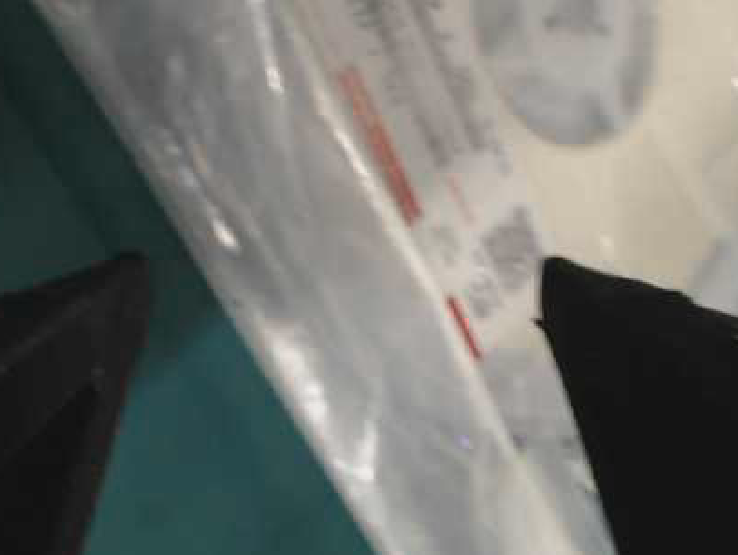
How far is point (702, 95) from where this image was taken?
258 mm

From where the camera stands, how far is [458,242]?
0.695ft

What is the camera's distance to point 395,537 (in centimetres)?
20.5

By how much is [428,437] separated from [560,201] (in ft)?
0.183

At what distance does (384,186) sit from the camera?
0.655 ft

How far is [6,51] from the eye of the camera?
0.157m

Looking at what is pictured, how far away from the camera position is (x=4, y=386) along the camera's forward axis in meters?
0.103

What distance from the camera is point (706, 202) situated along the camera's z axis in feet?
0.854

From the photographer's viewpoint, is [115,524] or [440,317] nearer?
[115,524]

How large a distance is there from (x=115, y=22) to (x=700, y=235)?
0.486 ft

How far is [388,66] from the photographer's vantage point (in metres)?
0.199

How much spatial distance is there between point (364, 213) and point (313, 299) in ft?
0.058

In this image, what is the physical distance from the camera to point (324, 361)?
193mm

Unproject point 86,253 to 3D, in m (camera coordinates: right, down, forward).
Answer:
(-0.040, -0.003, 0.165)

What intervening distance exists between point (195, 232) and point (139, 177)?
0.012 metres

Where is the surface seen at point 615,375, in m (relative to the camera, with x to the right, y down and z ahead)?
(0.028, 0.011, 0.134)

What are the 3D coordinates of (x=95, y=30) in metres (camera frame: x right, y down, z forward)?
(-0.039, -0.035, 0.165)

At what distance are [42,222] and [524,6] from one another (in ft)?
0.348

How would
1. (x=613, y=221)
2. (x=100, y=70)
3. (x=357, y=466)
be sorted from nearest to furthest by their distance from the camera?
(x=100, y=70), (x=357, y=466), (x=613, y=221)

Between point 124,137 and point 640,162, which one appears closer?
point 124,137

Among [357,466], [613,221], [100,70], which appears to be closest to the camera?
[100,70]

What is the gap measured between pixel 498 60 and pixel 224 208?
6.7 cm

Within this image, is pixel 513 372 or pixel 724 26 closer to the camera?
pixel 513 372
